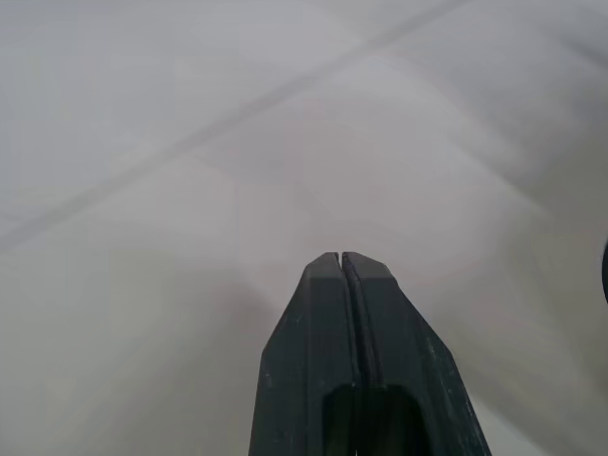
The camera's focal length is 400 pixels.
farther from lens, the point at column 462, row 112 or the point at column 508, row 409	The point at column 462, row 112
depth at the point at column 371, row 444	63 millimetres
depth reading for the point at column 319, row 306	70 millimetres
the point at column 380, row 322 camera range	67 millimetres
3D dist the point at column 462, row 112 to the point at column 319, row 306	171 millimetres
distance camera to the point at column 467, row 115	202 millimetres
